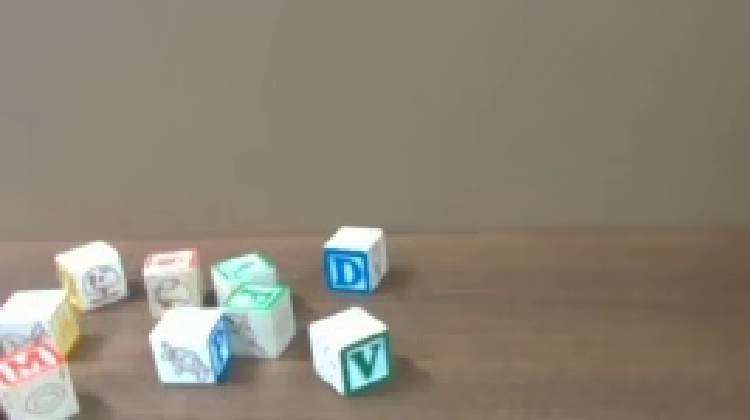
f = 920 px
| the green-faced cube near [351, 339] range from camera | 0.452 meters. |
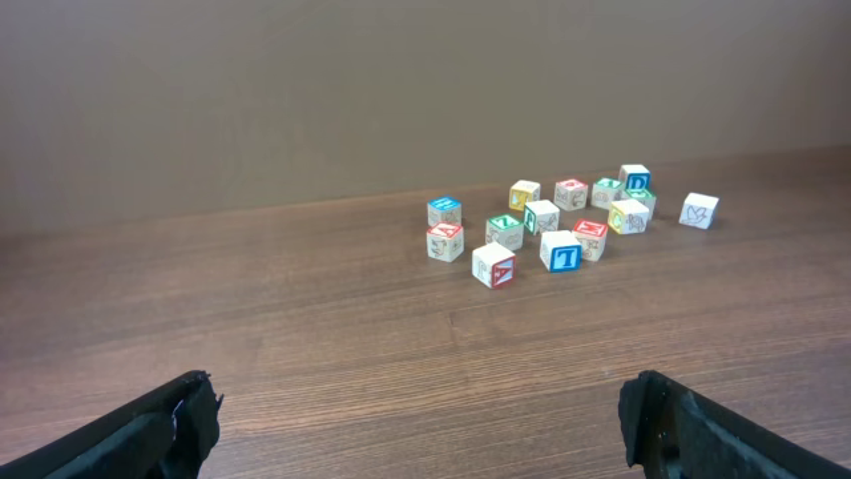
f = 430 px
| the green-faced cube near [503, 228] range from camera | 0.458 meters. |
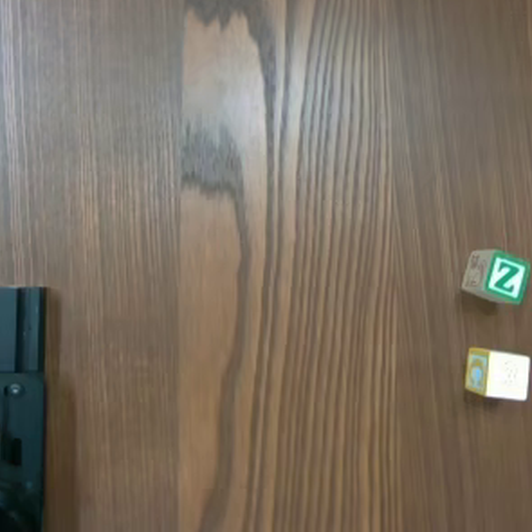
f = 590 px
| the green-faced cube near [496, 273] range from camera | 0.398 meters. |
